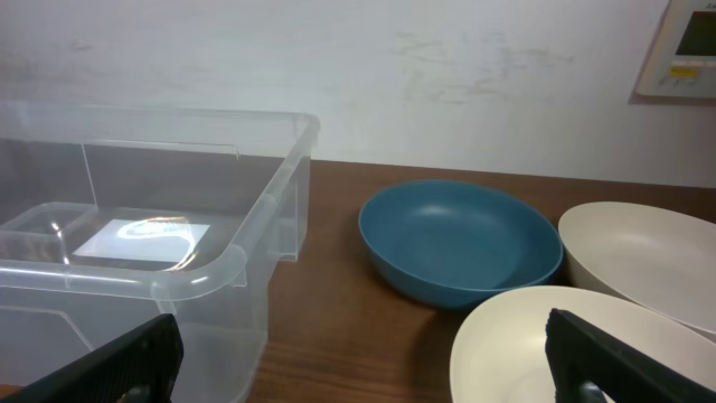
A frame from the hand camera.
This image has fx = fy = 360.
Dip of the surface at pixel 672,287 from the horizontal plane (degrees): 1
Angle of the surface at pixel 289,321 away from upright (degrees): 90
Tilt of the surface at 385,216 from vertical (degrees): 38
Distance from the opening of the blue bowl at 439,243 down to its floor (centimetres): 4.4
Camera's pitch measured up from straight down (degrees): 60
